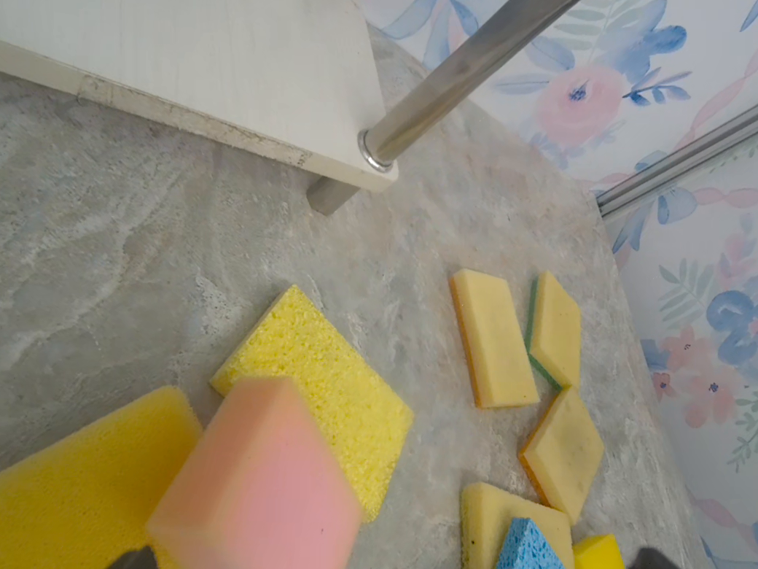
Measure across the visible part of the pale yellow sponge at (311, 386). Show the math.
Real span ≈ 12.2 cm
Endpoints: (249, 332), (397, 461)
Span in pixels = sqrt((397 - 249)^2 + (461 - 332)^2) = 196 px
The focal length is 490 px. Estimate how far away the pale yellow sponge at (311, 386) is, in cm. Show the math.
Distance from the camera = focal length * real span / span in pixels = 490 * 12.2 / 196 = 30.5 cm
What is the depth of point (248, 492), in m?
0.190
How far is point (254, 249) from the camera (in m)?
0.317
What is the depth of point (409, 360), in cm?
37.9
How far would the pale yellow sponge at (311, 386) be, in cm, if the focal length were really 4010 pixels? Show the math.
Distance from the camera = focal length * real span / span in pixels = 4010 * 12.2 / 196 = 249.6 cm
